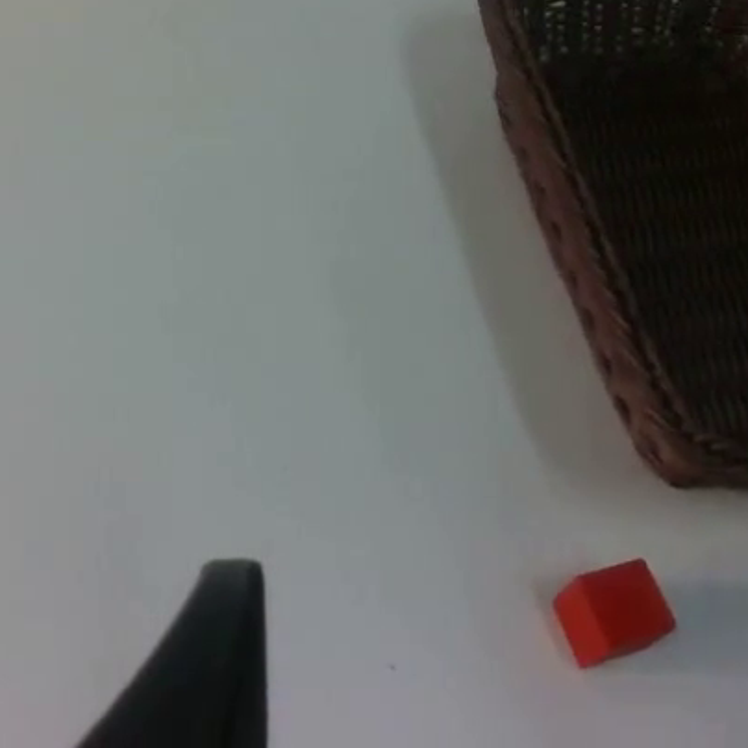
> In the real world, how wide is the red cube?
about 4.0 centimetres
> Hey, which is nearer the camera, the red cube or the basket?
the red cube
